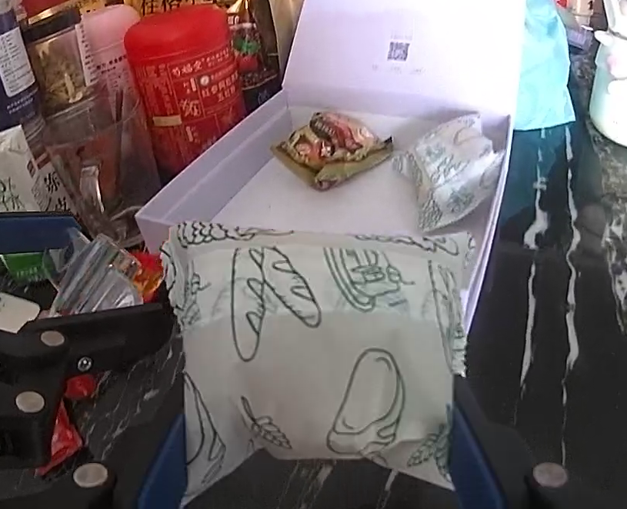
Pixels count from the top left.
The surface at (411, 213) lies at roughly 14.3 in from the camera.
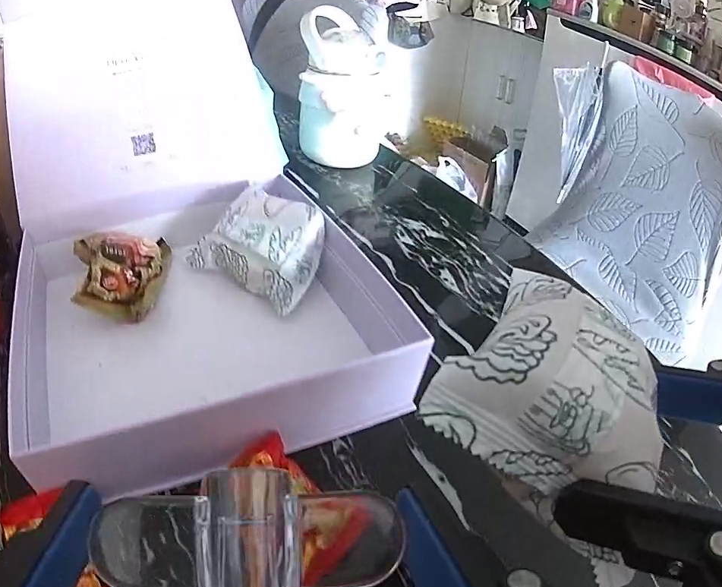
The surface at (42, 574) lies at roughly 2.3 in from the camera.
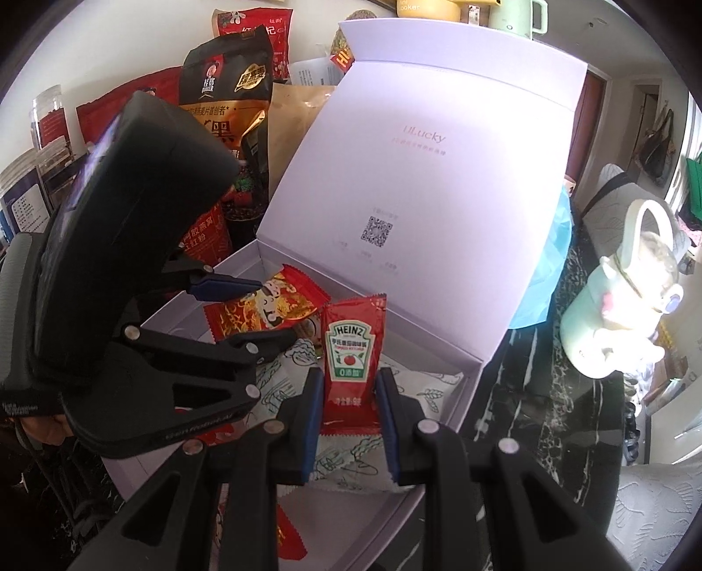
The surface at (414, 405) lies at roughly 3.5 in from the camera.
